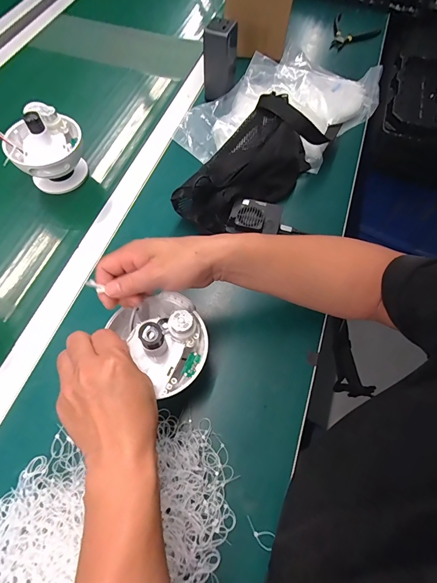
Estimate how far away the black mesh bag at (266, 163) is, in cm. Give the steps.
Edges: (304, 116), (199, 232)
True size ≈ 25.1 cm
Size in the image = √((304 − 199)² + (232 − 116)²) = 156 px
Focal length ≈ 330 px
Depth = focal length × true size ÷ size in the image = 330 × 25.1 ÷ 156 = 53.1 cm
